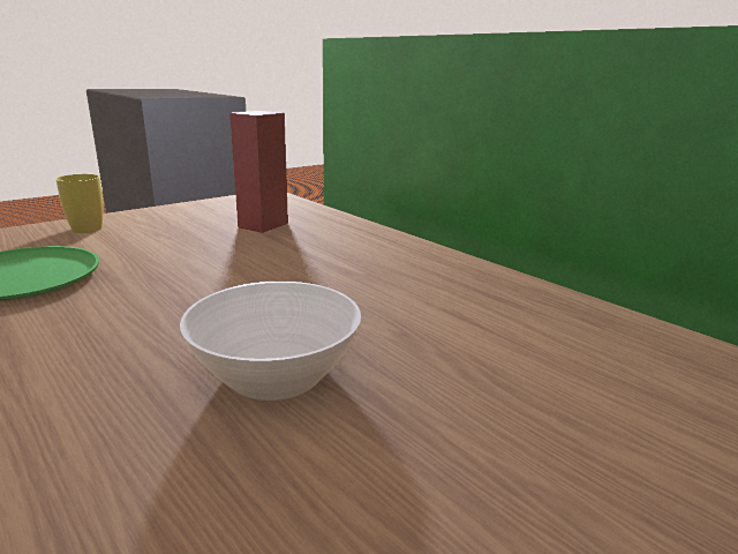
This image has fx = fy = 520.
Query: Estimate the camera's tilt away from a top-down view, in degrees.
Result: 68°.
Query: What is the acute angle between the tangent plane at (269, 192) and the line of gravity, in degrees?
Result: 0°.
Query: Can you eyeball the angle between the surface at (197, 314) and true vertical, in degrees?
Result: 19°.
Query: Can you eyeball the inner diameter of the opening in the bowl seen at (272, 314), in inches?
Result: 4.4 inches.
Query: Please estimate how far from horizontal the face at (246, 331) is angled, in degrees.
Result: 55°.
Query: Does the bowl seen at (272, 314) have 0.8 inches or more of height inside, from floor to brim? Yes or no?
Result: Yes.
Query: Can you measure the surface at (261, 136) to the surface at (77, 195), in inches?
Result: 8.9 inches.
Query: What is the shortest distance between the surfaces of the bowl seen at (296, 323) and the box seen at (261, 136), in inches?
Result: 10.6 inches.
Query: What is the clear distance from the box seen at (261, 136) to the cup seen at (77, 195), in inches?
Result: 6.3 inches.
